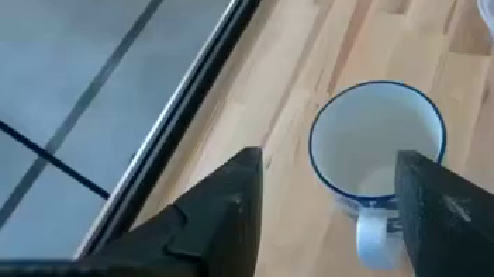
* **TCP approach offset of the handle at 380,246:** 12.7 centimetres
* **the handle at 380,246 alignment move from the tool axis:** Right by 4.0 centimetres / down by 12.1 centimetres
